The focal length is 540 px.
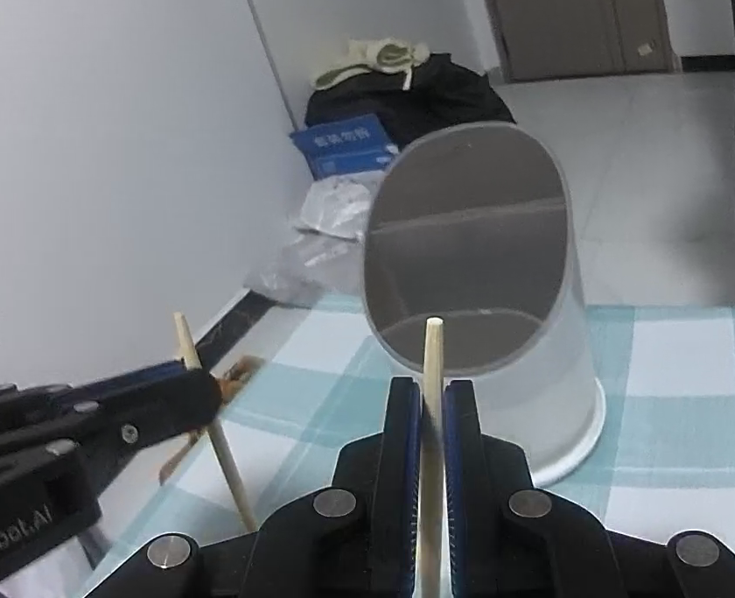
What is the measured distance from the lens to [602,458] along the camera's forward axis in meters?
0.283

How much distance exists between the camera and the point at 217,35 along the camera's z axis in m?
1.200

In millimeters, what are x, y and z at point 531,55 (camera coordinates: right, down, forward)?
(787, -1190, 2361)

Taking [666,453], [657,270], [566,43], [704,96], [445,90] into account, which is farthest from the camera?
[566,43]

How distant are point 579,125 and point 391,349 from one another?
1832 mm

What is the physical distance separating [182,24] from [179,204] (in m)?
0.431

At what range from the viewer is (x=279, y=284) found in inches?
51.06

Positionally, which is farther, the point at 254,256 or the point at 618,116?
the point at 618,116

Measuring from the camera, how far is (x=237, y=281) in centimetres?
134.8

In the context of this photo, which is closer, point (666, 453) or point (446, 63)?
point (666, 453)

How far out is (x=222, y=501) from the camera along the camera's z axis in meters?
0.352

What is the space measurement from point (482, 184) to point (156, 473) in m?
0.995

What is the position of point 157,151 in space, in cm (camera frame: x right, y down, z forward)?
(-47.9, -32.0, 111.8)

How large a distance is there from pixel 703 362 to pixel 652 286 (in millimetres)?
782

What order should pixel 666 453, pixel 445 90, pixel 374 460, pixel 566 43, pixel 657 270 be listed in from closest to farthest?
1. pixel 374 460
2. pixel 666 453
3. pixel 657 270
4. pixel 445 90
5. pixel 566 43

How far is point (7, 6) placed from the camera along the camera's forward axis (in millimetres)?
762

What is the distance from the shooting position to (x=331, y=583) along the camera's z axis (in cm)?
7.3

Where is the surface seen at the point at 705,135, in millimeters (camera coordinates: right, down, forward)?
(1085, -519, 1435)

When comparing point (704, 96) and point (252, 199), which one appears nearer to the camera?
point (252, 199)

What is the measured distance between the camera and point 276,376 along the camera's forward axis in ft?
1.487

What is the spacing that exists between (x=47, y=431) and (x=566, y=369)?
0.722 feet

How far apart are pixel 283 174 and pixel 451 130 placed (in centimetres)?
121.4

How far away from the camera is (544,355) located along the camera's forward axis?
23.2 cm
